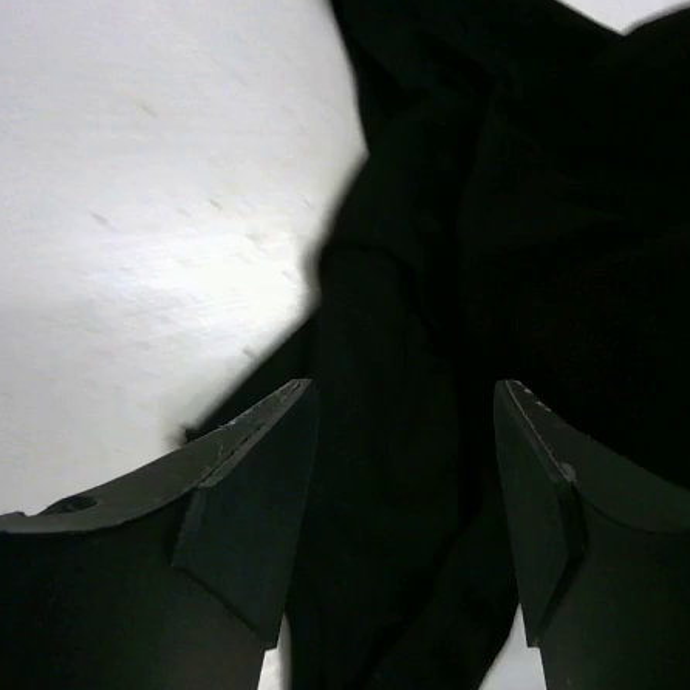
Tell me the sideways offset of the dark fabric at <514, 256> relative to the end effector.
Right 5.0 cm
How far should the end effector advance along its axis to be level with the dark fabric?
13.2 cm
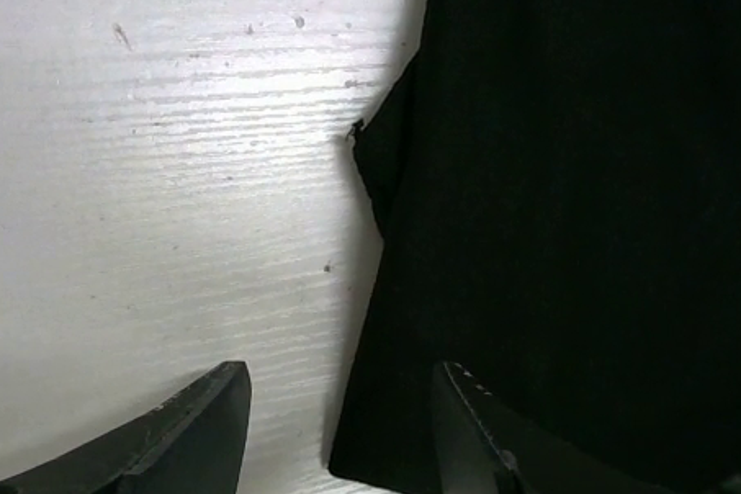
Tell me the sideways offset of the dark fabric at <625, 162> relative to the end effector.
Right 9.0 cm
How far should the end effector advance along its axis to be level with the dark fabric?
8.2 cm
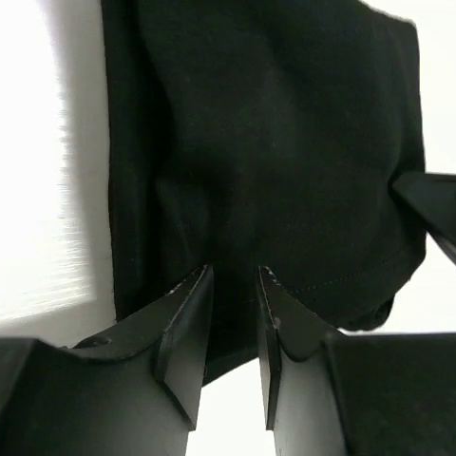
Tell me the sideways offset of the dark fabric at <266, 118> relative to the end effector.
Right 1.5 cm
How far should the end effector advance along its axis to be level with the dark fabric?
5.4 cm
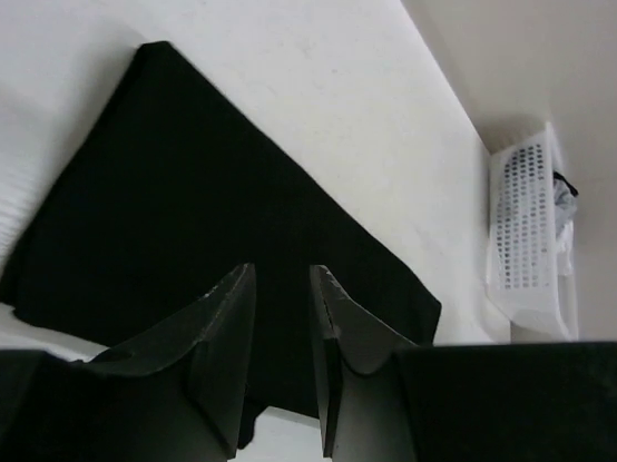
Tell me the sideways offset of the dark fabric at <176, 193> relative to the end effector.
Left 6.1 cm
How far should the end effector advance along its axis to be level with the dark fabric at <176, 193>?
8.7 cm
